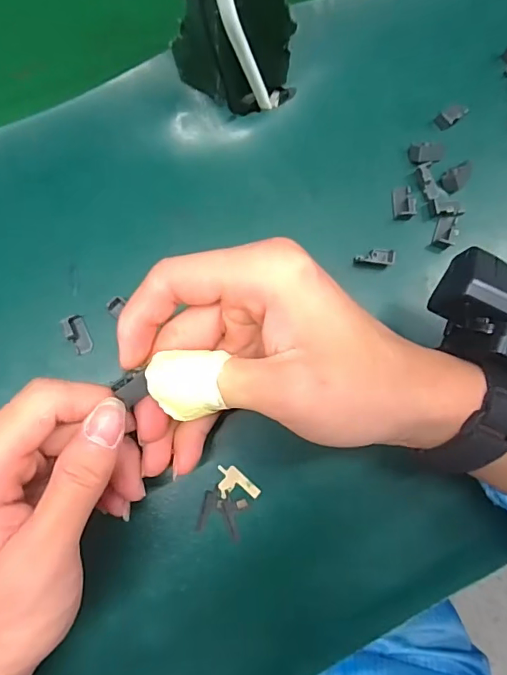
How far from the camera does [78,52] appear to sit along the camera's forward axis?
324mm

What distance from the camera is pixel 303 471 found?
27.6 cm

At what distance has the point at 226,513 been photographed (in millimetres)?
266

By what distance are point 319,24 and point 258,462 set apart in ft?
0.91

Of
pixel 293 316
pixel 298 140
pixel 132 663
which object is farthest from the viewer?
pixel 298 140

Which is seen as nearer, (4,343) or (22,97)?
(4,343)

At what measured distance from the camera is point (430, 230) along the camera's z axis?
298 millimetres

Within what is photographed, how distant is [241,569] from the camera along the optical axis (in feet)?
0.86

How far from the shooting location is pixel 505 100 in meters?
0.32

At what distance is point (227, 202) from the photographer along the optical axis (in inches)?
11.67

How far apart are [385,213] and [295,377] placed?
6.78 inches

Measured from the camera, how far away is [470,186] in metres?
0.30

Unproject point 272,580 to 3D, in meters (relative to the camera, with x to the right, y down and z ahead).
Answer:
(0.010, 0.133, 0.263)

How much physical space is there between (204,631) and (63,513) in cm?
13.0

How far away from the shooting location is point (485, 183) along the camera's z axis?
303mm

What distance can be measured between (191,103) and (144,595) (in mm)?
287

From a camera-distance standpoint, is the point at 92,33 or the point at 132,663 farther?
the point at 92,33

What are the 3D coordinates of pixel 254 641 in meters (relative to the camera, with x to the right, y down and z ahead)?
(0.000, 0.163, 0.257)

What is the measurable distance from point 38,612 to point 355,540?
168mm

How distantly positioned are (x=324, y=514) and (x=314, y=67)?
276 millimetres

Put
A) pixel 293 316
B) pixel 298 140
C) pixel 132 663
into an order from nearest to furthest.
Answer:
pixel 293 316, pixel 132 663, pixel 298 140

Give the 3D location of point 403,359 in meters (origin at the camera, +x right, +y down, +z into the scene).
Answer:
(0.061, 0.009, 0.194)

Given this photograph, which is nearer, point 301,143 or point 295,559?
point 295,559
